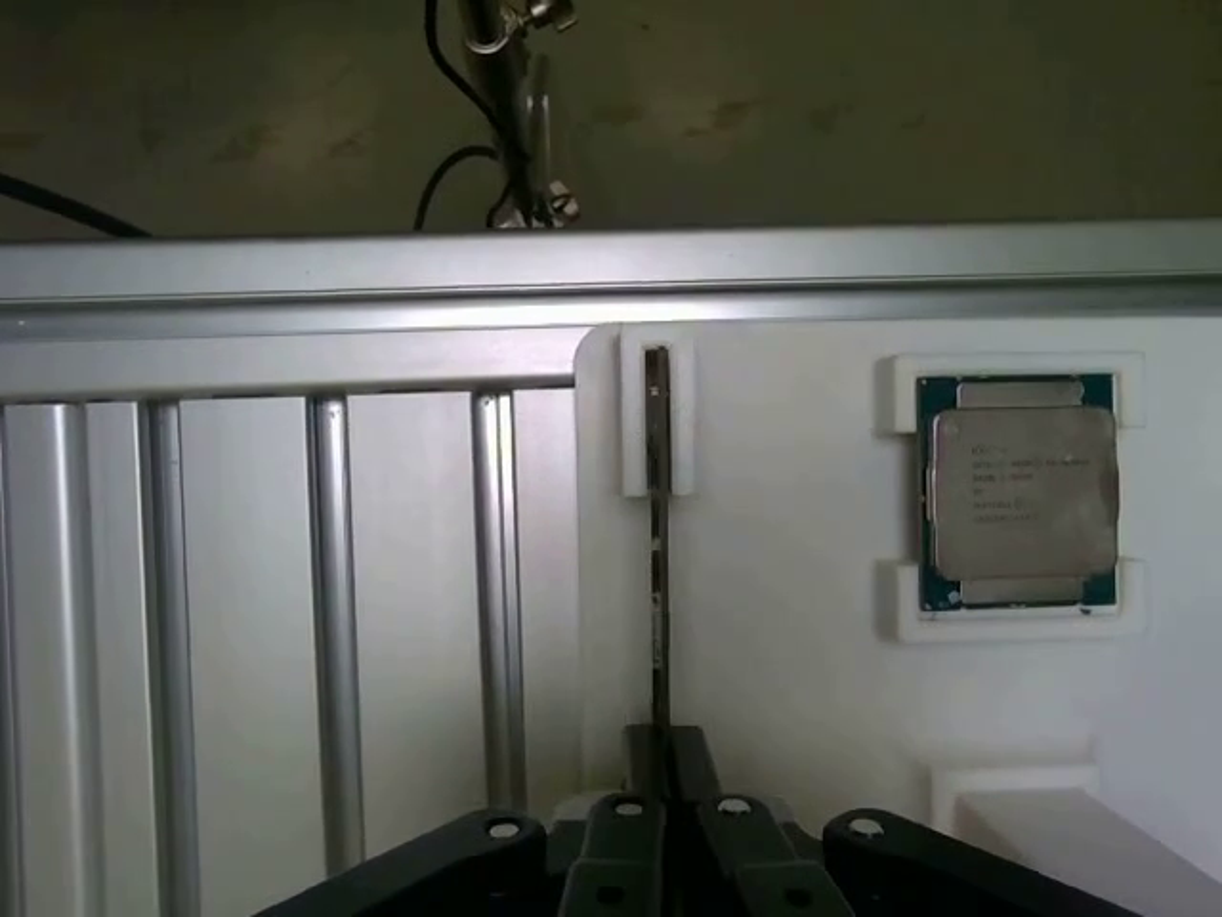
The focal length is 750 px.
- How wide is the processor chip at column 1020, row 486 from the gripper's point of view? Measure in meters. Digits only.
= 0.04
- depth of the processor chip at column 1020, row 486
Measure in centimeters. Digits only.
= 16
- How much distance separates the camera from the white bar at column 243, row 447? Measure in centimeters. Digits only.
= 18
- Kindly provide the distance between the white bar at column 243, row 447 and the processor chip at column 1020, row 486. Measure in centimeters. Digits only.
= 18
